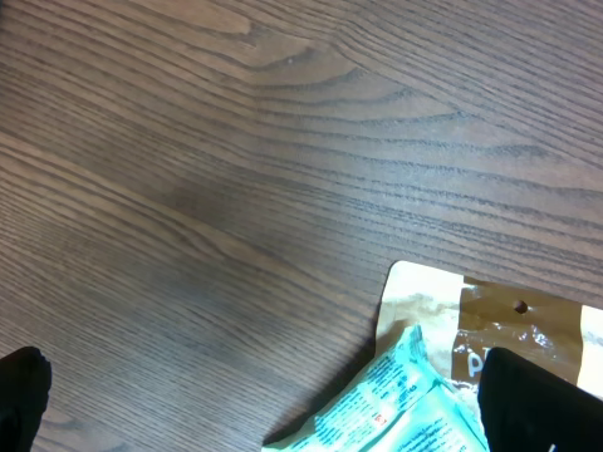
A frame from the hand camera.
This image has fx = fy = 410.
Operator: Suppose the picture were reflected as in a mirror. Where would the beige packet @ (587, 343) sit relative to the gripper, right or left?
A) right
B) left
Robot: B
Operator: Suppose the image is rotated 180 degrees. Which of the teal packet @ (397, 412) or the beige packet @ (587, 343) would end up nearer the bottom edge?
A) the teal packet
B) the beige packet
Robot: B
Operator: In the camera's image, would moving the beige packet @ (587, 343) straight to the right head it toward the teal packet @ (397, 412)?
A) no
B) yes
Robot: A
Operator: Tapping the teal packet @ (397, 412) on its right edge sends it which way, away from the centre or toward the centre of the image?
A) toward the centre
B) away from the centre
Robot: A
